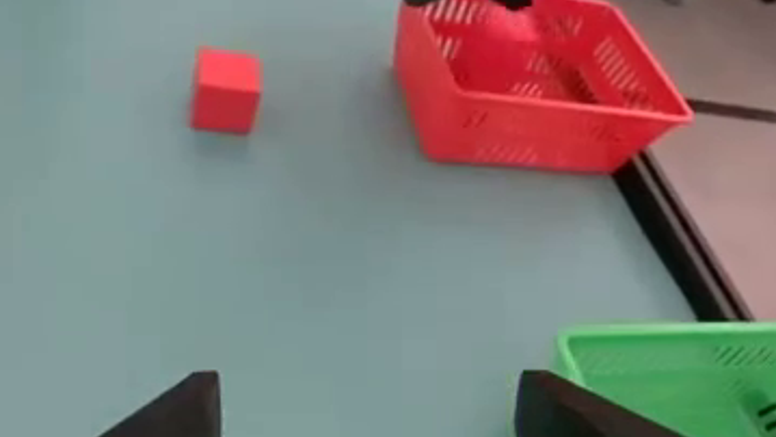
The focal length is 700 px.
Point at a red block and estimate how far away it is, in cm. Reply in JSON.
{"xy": [228, 70], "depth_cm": 33.9}
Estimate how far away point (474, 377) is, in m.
0.304
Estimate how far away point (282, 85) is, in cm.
38.6
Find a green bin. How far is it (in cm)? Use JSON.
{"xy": [766, 390], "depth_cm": 31.9}
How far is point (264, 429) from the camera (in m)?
0.264
